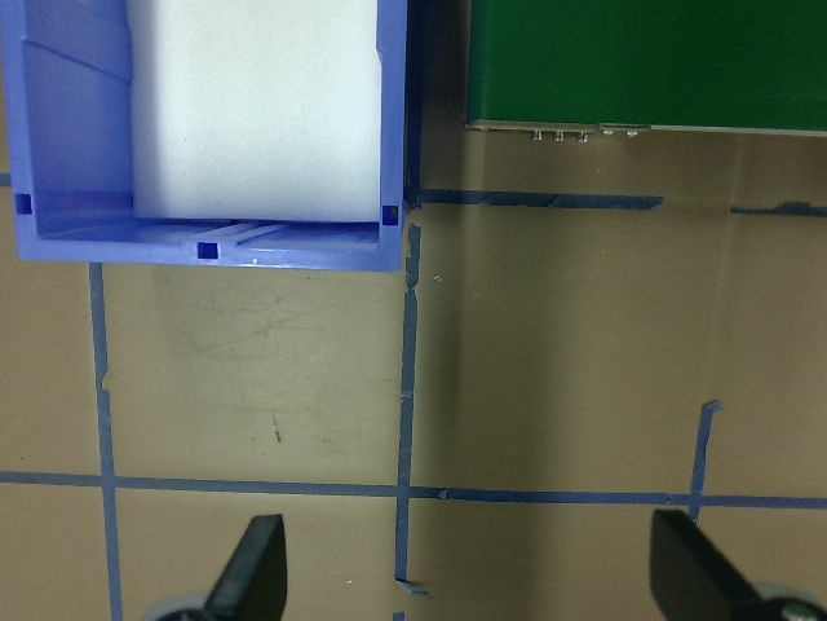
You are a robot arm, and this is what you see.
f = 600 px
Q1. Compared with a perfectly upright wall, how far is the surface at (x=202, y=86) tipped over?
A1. 88°

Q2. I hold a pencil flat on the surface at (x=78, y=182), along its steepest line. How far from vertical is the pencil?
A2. 1°

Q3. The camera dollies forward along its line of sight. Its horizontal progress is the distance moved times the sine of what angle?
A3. 11°

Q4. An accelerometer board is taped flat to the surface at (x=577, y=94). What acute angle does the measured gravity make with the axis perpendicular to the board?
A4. 1°

